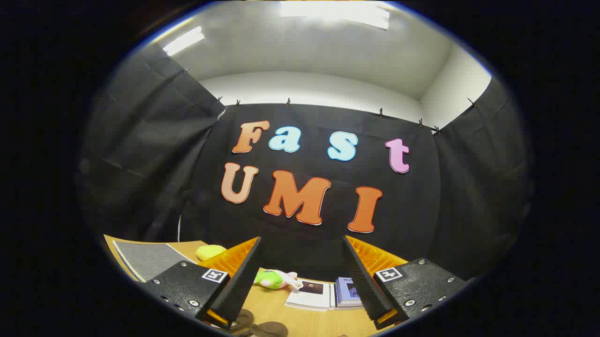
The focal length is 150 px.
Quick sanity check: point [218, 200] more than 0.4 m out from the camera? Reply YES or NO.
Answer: YES.
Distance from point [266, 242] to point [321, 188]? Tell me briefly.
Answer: Straight-line distance, point [321, 188] to point [266, 242]: 0.502 m.
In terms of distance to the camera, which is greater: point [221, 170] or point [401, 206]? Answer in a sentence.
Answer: Of point [221, 170] and point [401, 206], the one sitting further away is point [221, 170].
